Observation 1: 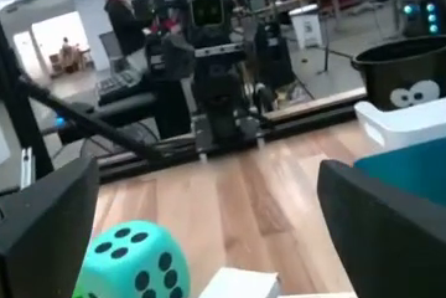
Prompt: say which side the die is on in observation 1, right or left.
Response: left

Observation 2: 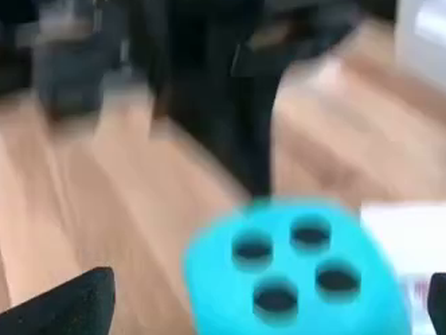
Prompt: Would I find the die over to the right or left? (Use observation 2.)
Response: right

